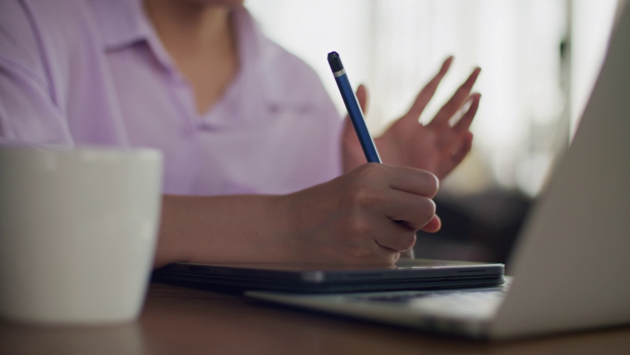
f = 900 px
Q1. I'm curious how wide the stylus pen at column 353, row 107 is. Tell me briefly.
A1. 0.4 inches

Q2. From end to end, how long is the tablet at column 334, row 276? Tell me briefly.
A2. I'd put the tablet at column 334, row 276 at 8.0 inches.

